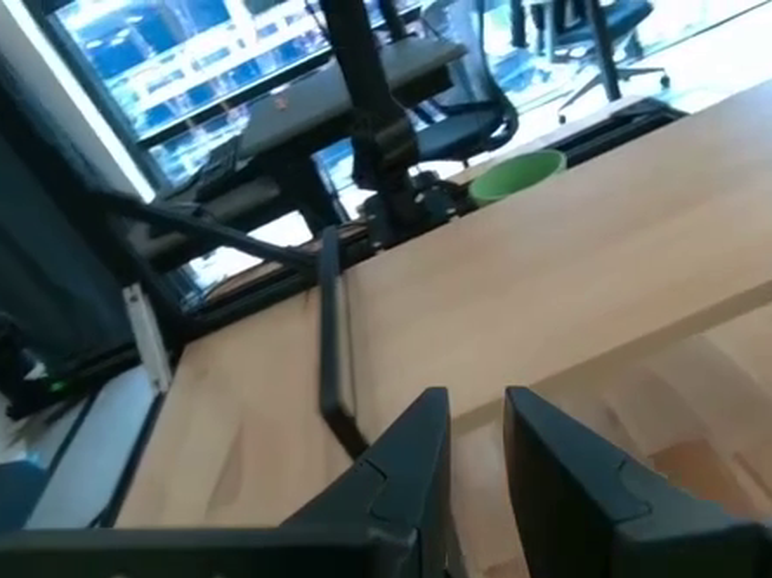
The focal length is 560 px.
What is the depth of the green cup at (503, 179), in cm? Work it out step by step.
Real size ≈ 9.1 cm
Edge pixels: (470, 194), (562, 153)
Size in the image = √((562 − 470)² + (194 − 153)²) = 101 px
Depth = focal length × real size / size in the image = 560 × 9.1 / 101 = 50.5 cm
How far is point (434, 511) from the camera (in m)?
0.069
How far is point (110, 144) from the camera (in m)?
3.444
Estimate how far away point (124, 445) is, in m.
0.641
